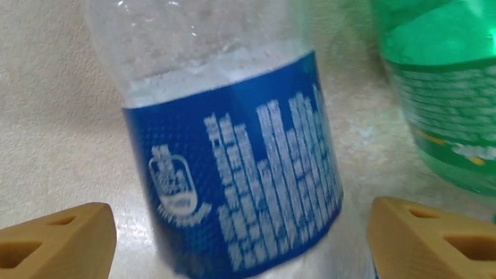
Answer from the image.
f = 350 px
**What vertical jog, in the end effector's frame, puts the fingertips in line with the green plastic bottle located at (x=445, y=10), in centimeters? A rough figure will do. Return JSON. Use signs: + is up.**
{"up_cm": 5}

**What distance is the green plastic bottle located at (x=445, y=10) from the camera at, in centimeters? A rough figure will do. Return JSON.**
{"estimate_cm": 8}

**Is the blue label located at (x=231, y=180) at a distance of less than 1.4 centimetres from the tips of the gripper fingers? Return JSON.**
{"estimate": false}

